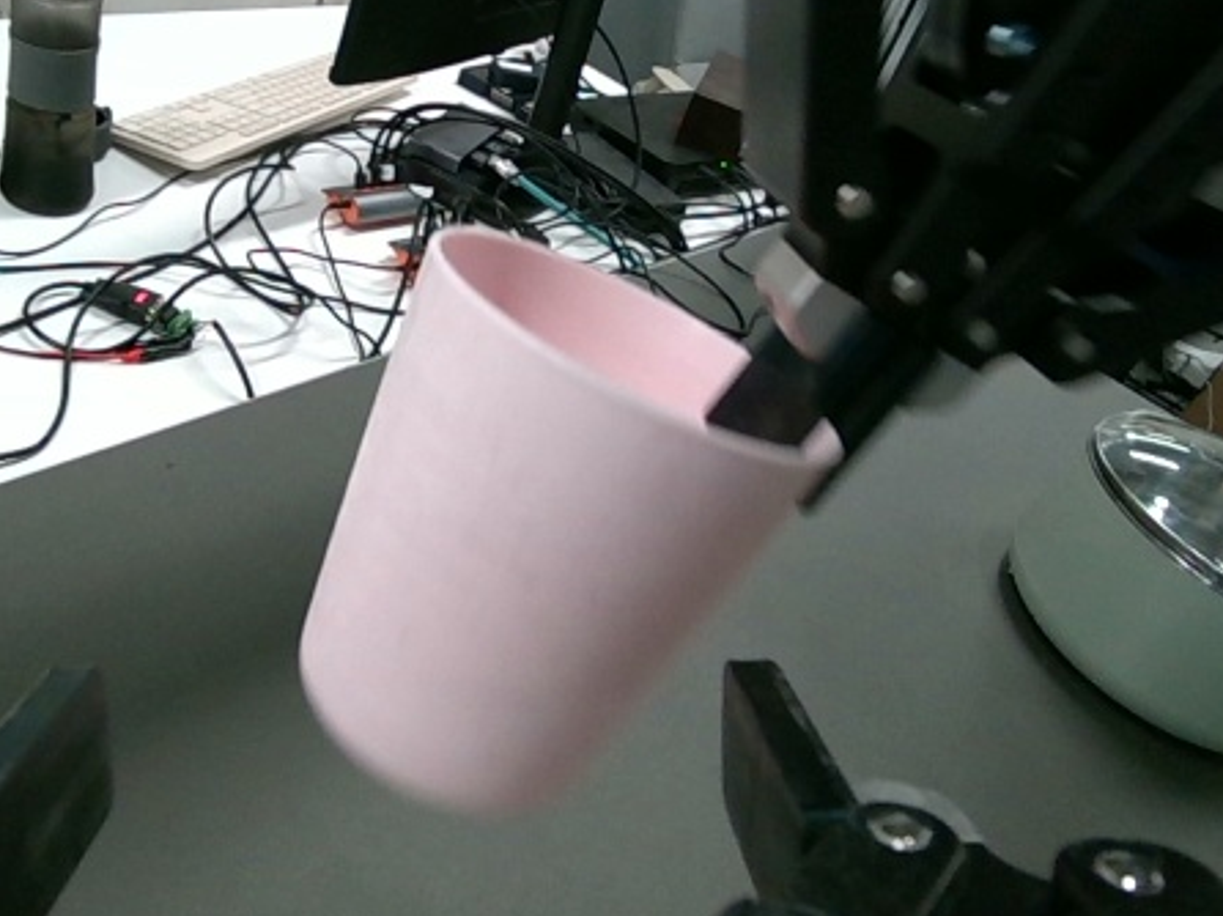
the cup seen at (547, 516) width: 8.6 centimeters
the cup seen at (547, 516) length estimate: 13.7 centimeters
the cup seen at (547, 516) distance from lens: 21.4 centimeters
